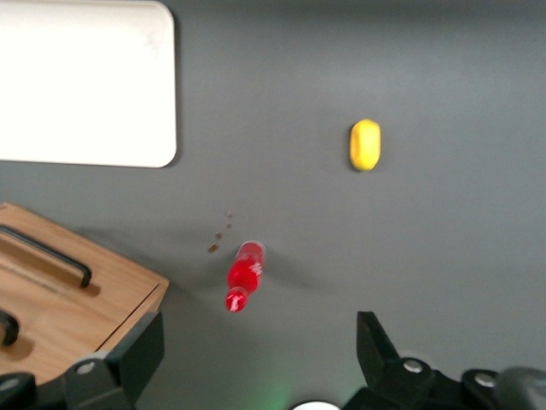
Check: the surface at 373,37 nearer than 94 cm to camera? yes
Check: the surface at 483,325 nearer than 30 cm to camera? no
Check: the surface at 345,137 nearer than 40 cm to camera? no
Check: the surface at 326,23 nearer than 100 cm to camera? yes
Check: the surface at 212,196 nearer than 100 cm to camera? yes
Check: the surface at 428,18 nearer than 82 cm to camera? yes
